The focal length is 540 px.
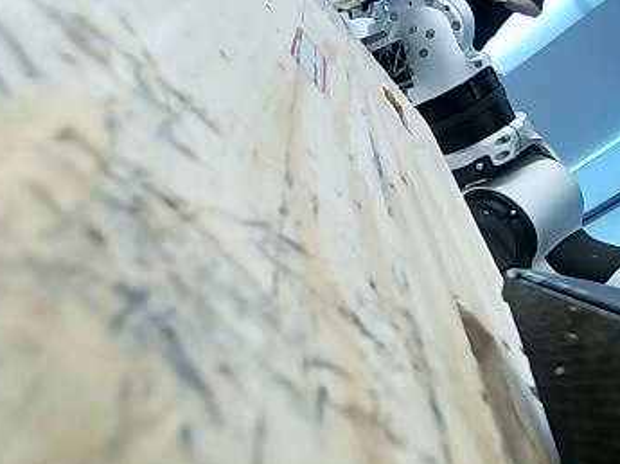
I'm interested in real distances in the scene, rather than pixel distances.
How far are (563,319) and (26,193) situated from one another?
0.242 ft

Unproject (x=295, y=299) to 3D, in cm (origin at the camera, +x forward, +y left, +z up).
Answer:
(5.1, 0.1, -0.6)

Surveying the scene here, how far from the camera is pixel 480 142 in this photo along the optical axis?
0.357 metres

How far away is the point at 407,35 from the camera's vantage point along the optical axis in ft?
1.098

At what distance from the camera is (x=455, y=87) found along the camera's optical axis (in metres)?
0.342

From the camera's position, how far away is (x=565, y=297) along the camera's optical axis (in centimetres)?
8.1

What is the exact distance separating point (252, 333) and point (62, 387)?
0.053 ft

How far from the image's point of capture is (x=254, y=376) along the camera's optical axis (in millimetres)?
39

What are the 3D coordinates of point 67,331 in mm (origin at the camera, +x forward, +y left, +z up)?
(30, 14, -6)

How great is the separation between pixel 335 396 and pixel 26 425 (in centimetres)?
2.6

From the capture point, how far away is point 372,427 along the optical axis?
0.047m

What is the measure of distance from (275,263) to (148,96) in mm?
21

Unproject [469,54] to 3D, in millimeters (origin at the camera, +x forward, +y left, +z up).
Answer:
(348, -96, 108)

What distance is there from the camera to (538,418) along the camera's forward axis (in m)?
0.088

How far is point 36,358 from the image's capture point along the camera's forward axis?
0.029 metres

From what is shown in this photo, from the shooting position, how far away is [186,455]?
3.1cm

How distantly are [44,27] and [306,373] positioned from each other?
0.037 meters
